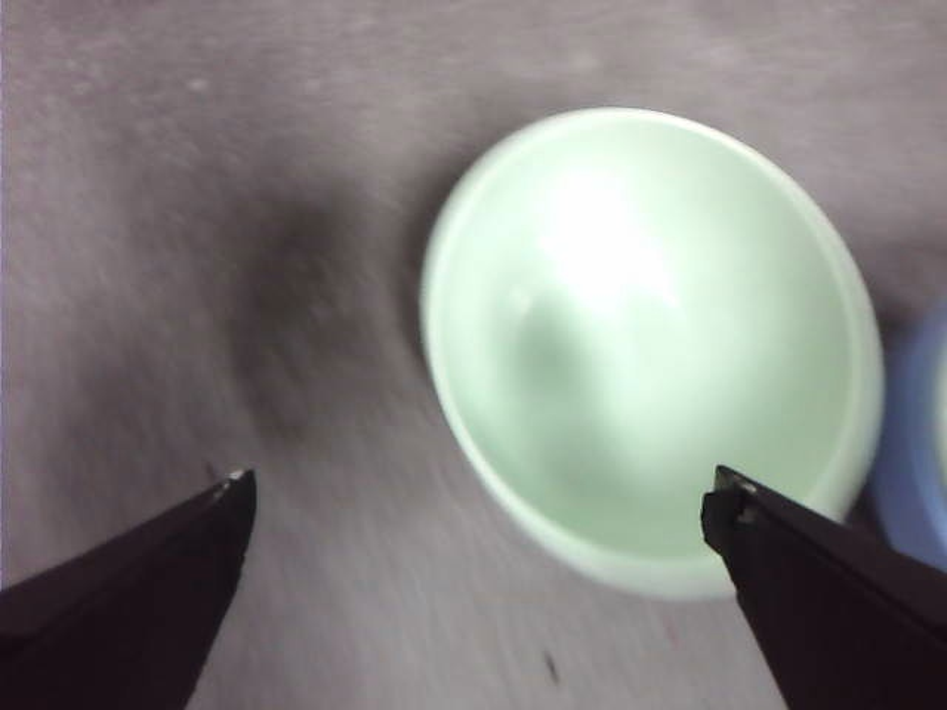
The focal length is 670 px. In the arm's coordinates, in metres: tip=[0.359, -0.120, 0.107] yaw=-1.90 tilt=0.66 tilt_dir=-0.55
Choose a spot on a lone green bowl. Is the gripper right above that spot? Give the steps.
Lone green bowl: pixel (637, 324)
Where the gripper would land: (435, 518)
Gap right in the image ≈ 0.074 m
Gap up in the image ≈ 0.071 m
Image right, in the arm's axes = (cos(yaw), sin(yaw)) = (cos(-1.90), sin(-1.90)) = (-0.323, -0.946)
Image up, in the arm's axes = (-sin(yaw), cos(yaw)) = (0.946, -0.323)
Move = gap right × image right + gap up × image up = 0.074 × (-0.323, -0.946) + 0.071 × (0.946, -0.323) = (0.043, -0.093) m
Target = tip + move = (0.359, -0.120) + (0.043, -0.093) = (0.402, -0.213) m
Length of the move = √(0.043² + (-0.093)²) = 0.102 m
Lined up (within 0.02 m)? 0.102 ≥ 0.02, so no
